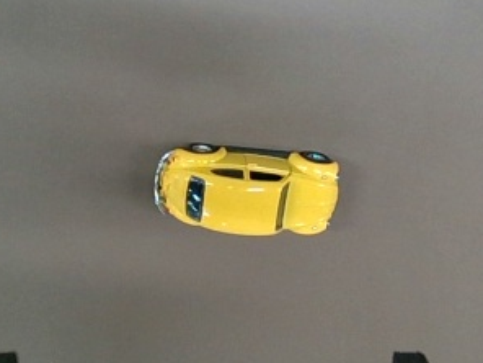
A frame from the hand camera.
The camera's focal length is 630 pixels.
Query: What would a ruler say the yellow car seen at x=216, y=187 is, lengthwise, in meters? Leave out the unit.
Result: 0.106
